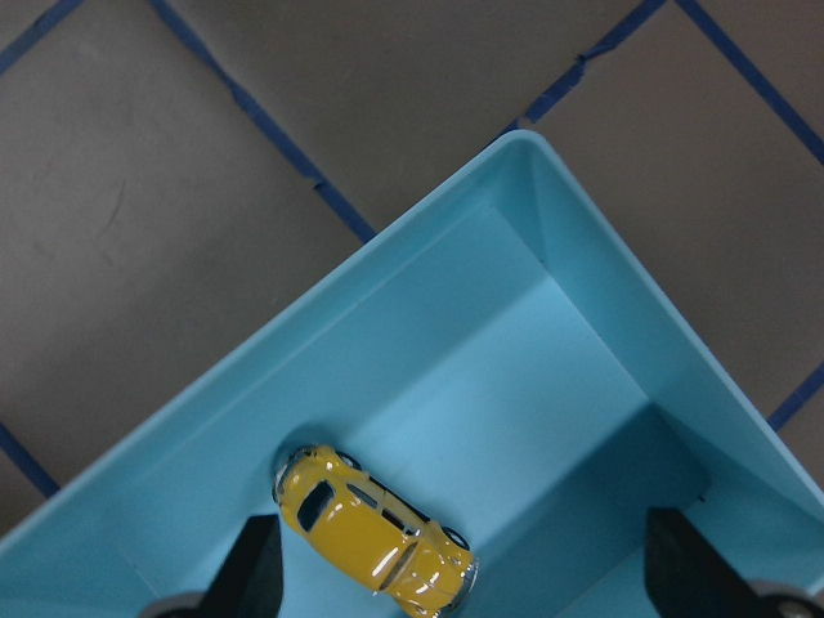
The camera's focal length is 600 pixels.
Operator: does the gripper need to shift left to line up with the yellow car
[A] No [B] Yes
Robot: B
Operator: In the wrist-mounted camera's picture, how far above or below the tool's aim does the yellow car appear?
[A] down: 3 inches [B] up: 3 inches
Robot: A
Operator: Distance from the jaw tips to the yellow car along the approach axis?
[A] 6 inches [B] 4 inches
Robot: A
